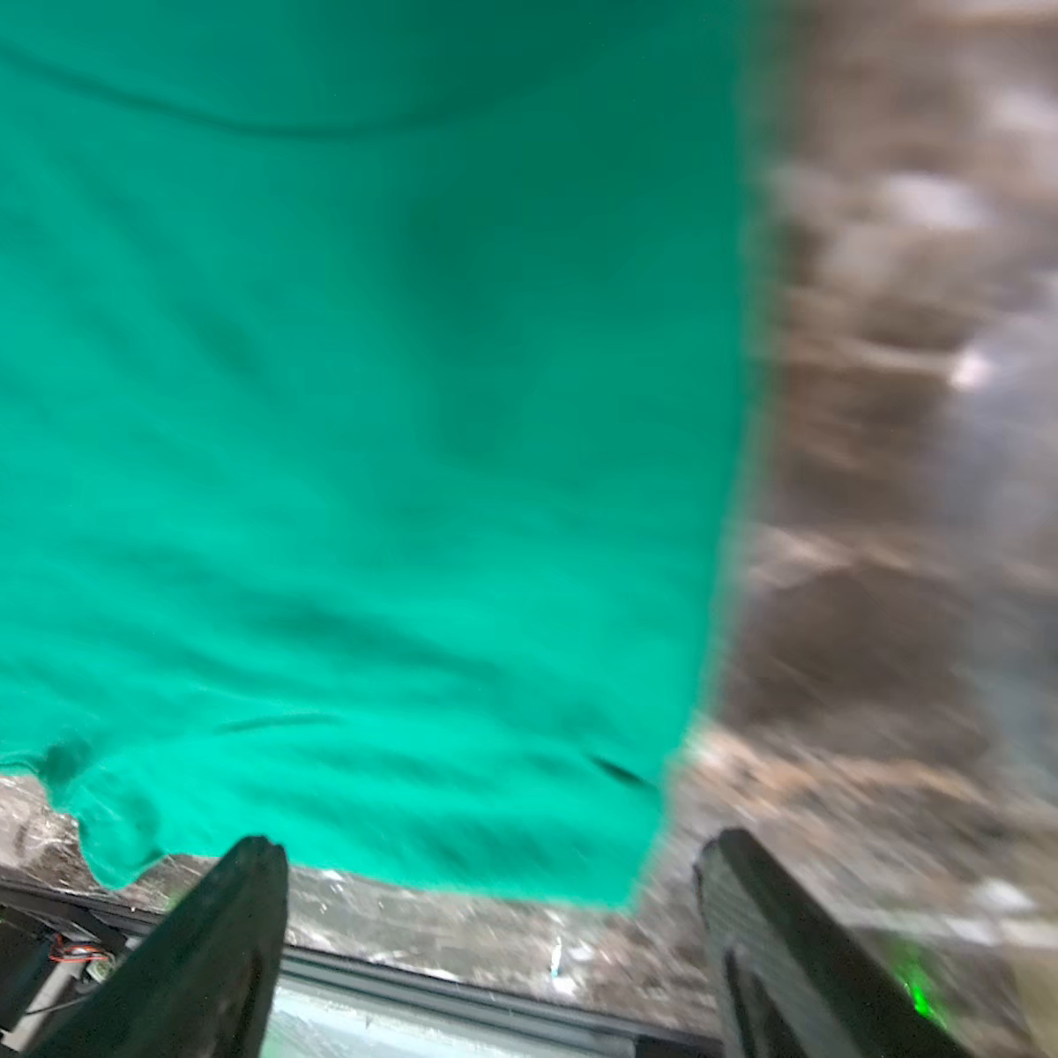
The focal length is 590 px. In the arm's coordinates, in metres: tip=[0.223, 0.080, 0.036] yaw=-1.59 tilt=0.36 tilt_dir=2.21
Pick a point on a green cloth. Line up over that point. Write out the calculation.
Green cloth: pixel (197, 391)
Where the gripper would land: (536, 714)
Gap right in the picture ≈ -0.054 m
Gap up in the picture ≈ 0.058 m
Picture right, in the arm's axes = (cos(yaw), sin(yaw)) = (cos(-1.59), sin(-1.59)) = (-0.019, -1.000)
Picture up, in the arm's axes = (-sin(yaw), cos(yaw)) = (1.000, -0.019)
Move = gap right × picture right + gap up × picture up = -0.054 × (-0.019, -1.000) + 0.058 × (1.000, -0.019) = (0.059, 0.053) m
New position = tip + move = (0.223, 0.080) + (0.059, 0.053) = (0.282, 0.133) m
Length of the move = √(0.059² + 0.053²) = 0.079 m
Lined up already (within 0.02 m)? 0.079 ≥ 0.02, so no
